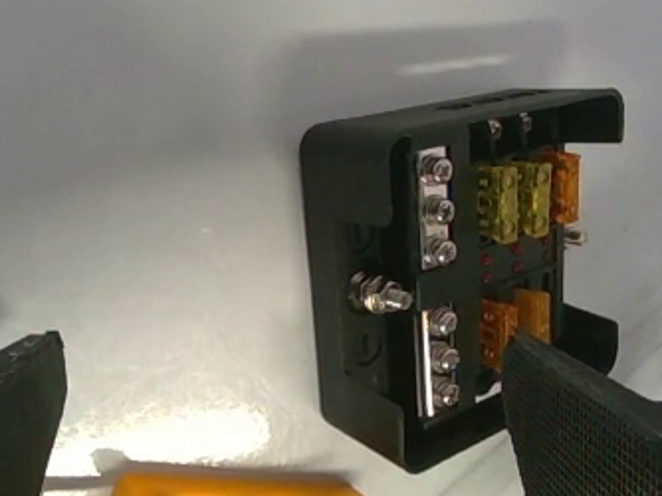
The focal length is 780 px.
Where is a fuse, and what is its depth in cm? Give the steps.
Pixel: (500, 181)
Opposite edges: (498, 167), (498, 243)
Apparent size = 243 - 167 = 76 px
True size: about 1.9 cm
Depth = focal length * true size / apparent size = 780 * 1.9 / 76 = 19.5 cm
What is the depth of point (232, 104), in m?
0.180
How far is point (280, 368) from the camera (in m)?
0.202
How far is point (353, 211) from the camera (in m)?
0.179
